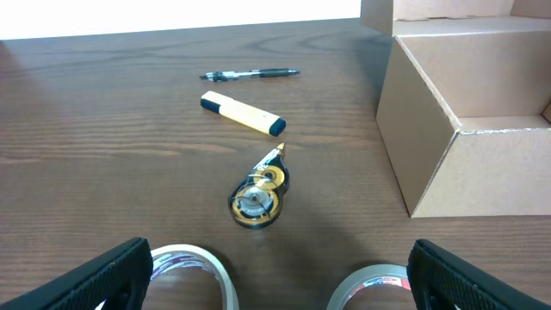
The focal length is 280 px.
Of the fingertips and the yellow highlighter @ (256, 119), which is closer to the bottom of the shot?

The fingertips are closer to the bottom edge than the yellow highlighter @ (256, 119).

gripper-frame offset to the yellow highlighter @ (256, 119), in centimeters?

Go 2.4 cm left, 3.2 cm down and 23.5 cm forward.

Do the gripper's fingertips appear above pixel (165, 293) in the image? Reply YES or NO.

YES.

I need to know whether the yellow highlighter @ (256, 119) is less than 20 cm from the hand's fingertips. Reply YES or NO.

NO

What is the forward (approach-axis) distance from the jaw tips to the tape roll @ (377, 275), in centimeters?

The tape roll @ (377, 275): 7.2 cm.

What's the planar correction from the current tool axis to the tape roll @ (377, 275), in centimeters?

The alignment correction needed for the tape roll @ (377, 275) in the gripper's own frame is 7.3 cm right and 9.4 cm down.

